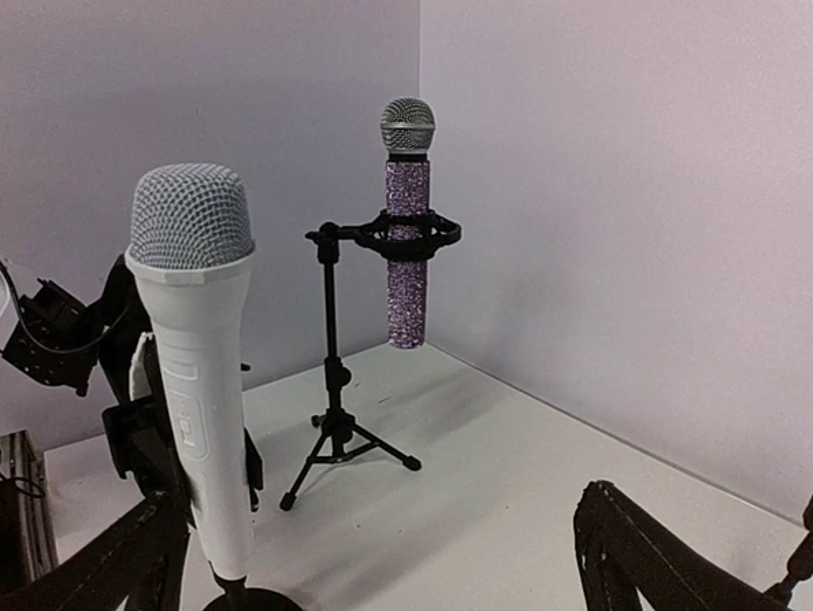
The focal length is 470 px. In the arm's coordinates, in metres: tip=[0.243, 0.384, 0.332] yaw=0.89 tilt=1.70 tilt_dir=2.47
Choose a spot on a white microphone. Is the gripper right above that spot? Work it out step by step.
White microphone: at (192, 244)
Where the gripper would land: below the picture
Offset right in the picture ≈ -0.063 m
Offset up in the picture ≈ 0.075 m
Picture right, in the arm's axes = (cos(yaw), sin(yaw)) = (cos(0.89), sin(0.89)) = (0.629, 0.777)
Picture up, in the arm's axes = (-sin(yaw), cos(yaw)) = (-0.777, 0.629)
Move = offset right × picture right + offset up × picture up = -0.063 × (0.629, 0.777) + 0.075 × (-0.777, 0.629) = (-0.098, -0.002) m
Goal = tip + move = (0.243, 0.384) + (-0.098, -0.002) = (0.145, 0.382) m
Distance to move = √((-0.098)² + (-0.002)²) = 0.098 m
Lined up (within 0.02 m)? 0.098 ≥ 0.02, so no
